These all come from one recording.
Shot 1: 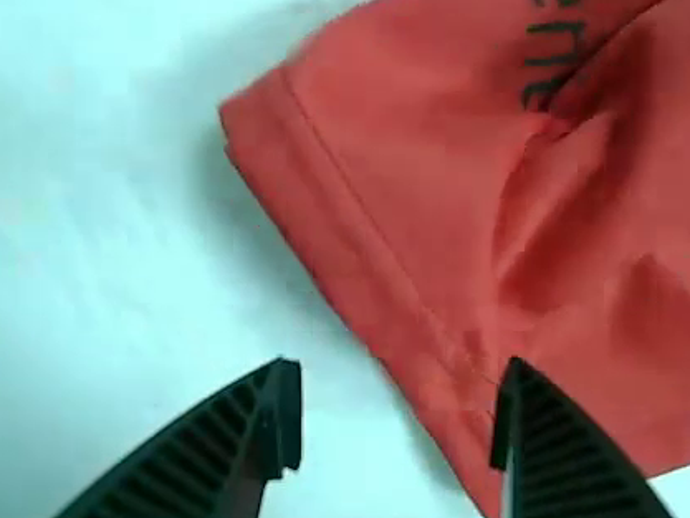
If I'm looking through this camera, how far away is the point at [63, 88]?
Somewhere near 7.4 in.
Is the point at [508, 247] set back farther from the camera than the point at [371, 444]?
no
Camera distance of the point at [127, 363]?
Roughly 8.6 in.
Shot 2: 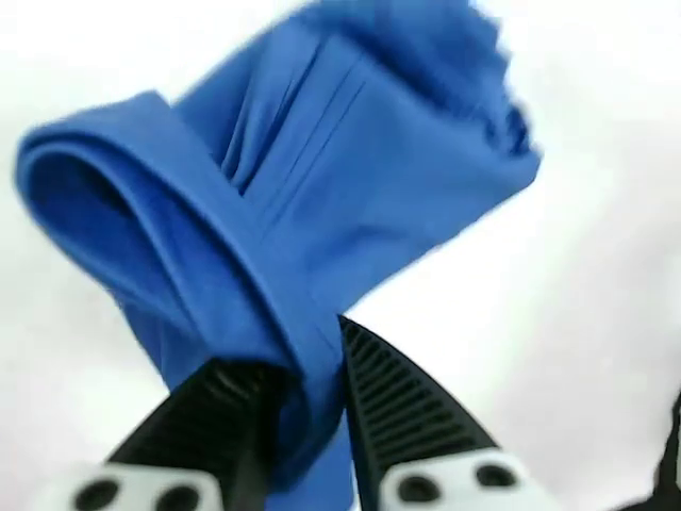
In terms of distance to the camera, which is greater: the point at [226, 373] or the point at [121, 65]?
The point at [121, 65], by depth.
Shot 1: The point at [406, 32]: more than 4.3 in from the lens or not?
yes
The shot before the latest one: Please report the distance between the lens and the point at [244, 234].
Somewhere near 8.0 in.
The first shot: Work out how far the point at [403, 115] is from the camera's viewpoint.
I'd estimate 7.0 in.
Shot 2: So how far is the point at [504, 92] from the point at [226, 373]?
Straight line: 6.3 in.
